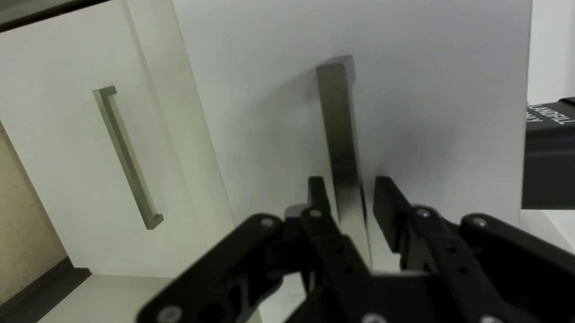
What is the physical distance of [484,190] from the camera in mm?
158

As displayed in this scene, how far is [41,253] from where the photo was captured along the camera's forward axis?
790mm

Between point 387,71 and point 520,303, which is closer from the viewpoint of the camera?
point 520,303

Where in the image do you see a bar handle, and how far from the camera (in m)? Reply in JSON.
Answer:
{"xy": [128, 157], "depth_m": 0.528}

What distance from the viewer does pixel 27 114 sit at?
1.961 feet

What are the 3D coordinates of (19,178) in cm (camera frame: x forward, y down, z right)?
(73.3, 3.7, -60.1)

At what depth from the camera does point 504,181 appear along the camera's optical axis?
0.506 feet

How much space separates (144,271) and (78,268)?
0.702 feet

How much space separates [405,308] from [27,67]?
69.8 centimetres

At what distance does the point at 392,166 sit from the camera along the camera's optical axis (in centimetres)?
16.7

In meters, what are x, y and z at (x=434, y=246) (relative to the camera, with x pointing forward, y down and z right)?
(0.099, 0.025, 0.043)

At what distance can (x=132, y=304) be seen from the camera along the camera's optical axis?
640mm

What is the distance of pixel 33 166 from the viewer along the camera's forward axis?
2.126 ft

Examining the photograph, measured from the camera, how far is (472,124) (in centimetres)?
14.9

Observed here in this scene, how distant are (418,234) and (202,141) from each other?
0.428 meters

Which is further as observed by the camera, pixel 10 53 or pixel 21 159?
pixel 21 159

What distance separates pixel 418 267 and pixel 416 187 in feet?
0.213

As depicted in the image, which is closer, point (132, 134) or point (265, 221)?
point (265, 221)
